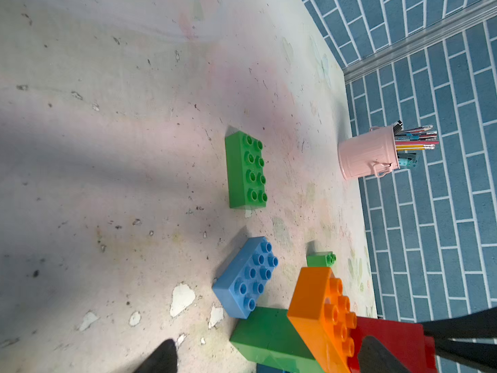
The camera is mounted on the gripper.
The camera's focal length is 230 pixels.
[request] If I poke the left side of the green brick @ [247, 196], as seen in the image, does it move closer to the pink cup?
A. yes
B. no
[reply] A. yes
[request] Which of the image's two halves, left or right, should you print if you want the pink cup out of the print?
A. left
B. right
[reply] A. left
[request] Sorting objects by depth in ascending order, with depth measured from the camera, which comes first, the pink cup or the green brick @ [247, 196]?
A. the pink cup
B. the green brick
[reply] B. the green brick
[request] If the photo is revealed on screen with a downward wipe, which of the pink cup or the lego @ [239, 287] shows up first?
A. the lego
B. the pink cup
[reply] B. the pink cup
